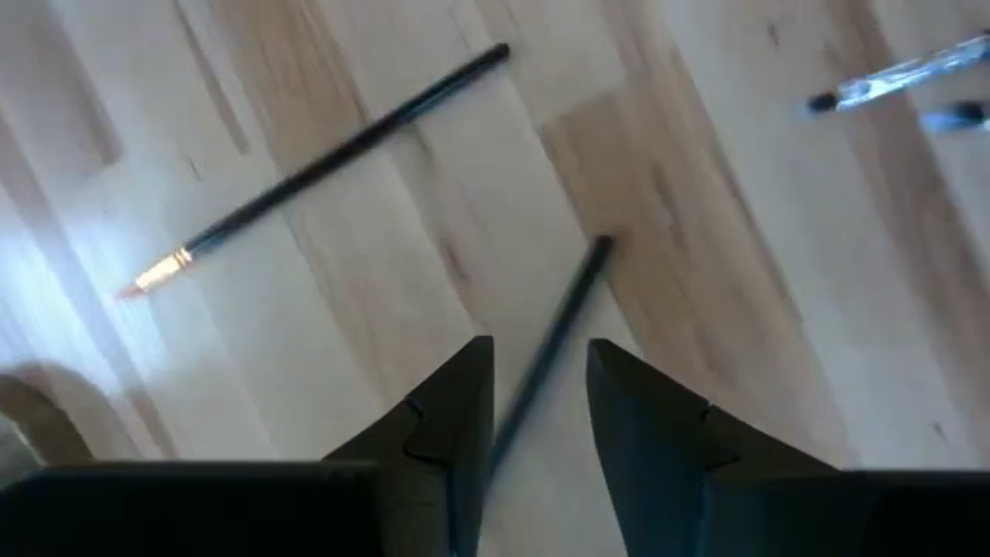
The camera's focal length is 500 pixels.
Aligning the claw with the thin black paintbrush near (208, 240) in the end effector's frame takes 11.3 centimeters to the left and 0.9 centimeters up.
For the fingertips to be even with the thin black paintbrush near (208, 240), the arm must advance 7.4 centimeters.
